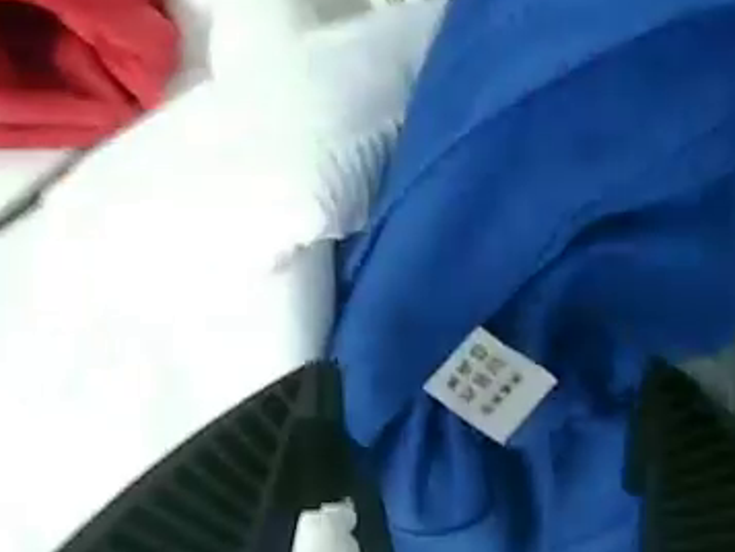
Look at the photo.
If you stretched a string from point (x=19, y=349) straight to point (x=64, y=297), how long would it be (m)?
0.017 m.
Which is closer to the camera if you compare point (x=19, y=349) and point (x=318, y=443)?
Point (x=318, y=443).
Now find how far point (x=75, y=114) is from point (x=91, y=299). (in m)
0.041 m.
For this image, determine the depth of point (x=686, y=417). (in m)
0.114 m.
What is the depth value of point (x=91, y=299) (m)?
0.207 m.
How far from the camera would you say point (x=64, y=297) is (m)?
0.210 m.
Distance, point (x=153, y=60) to point (x=318, y=443) (m)?
0.114 m.
